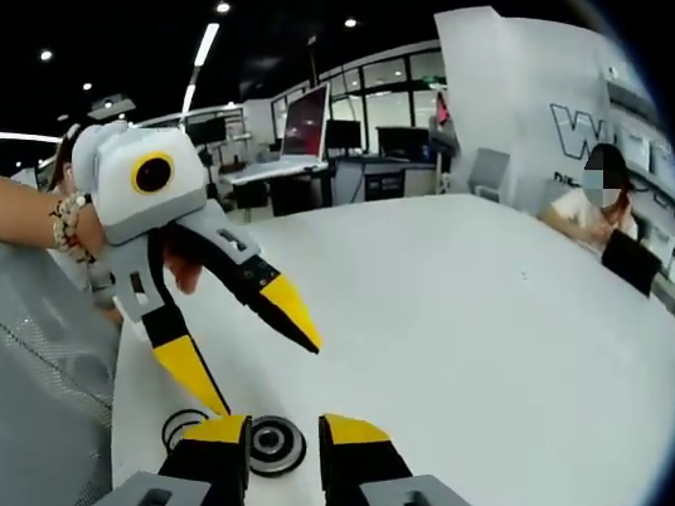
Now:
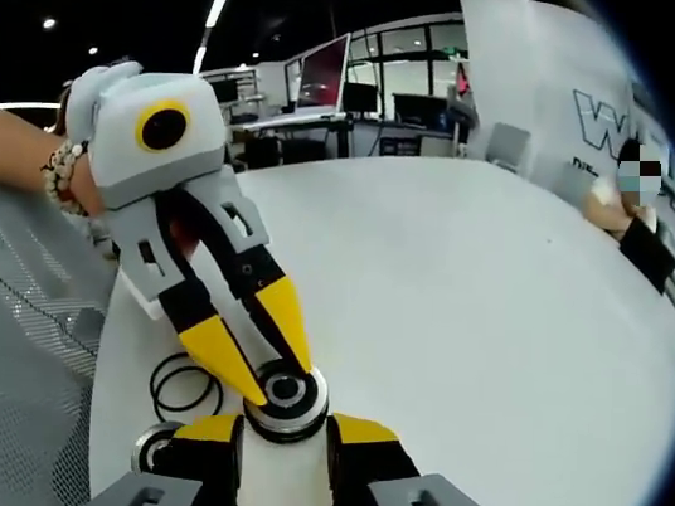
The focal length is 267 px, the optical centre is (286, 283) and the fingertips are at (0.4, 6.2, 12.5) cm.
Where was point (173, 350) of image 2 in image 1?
[180, 407]
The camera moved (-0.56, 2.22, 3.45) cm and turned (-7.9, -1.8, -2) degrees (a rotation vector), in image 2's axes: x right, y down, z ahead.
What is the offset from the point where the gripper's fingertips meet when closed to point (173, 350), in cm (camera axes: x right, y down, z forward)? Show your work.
Match in image 1: (180, 407)
Lens distortion: too large to triangulate
Depth: about 17.1 cm
Right of the camera: about -7.9 cm
Down from the camera: about 4.7 cm
Offset = (right, down, depth) - fingertips = (-7.9, 4.7, 17.1) - (0.4, 6.2, 12.5) = (-8.3, -1.5, 4.6) cm
If I closed now, would that point be between the fingertips? no
